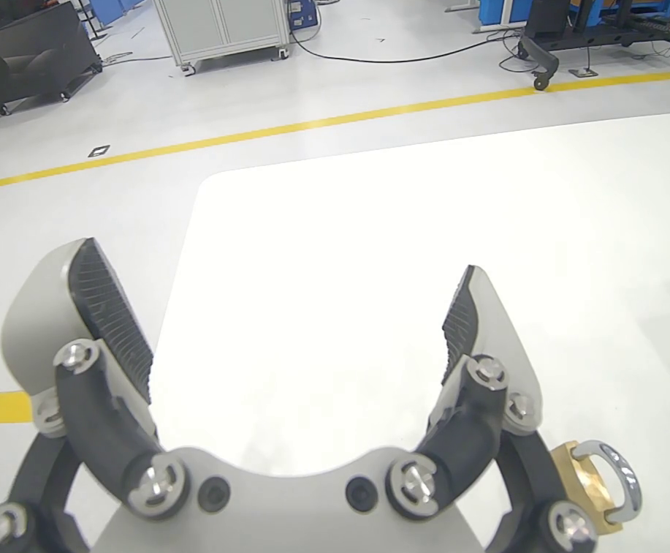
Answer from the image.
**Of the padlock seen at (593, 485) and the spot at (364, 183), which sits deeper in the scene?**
the spot at (364, 183)

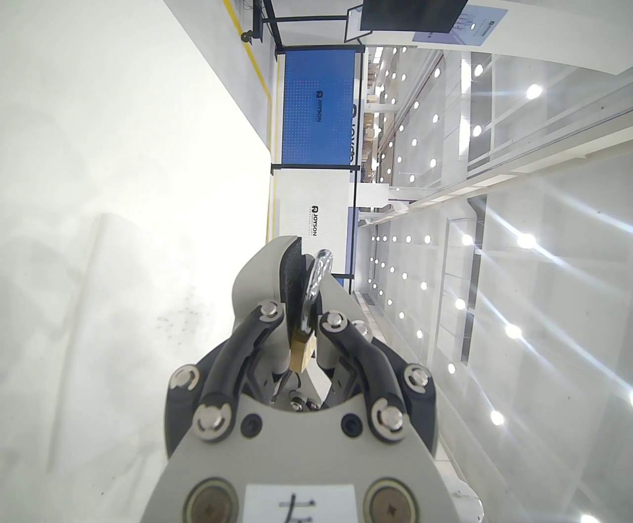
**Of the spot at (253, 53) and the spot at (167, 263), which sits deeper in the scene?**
the spot at (253, 53)

